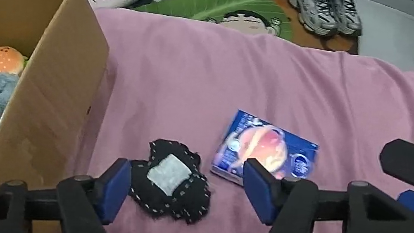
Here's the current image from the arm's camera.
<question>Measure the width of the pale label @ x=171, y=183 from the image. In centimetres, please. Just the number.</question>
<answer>2.3</answer>
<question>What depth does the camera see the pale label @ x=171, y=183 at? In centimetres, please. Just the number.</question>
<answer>19.9</answer>
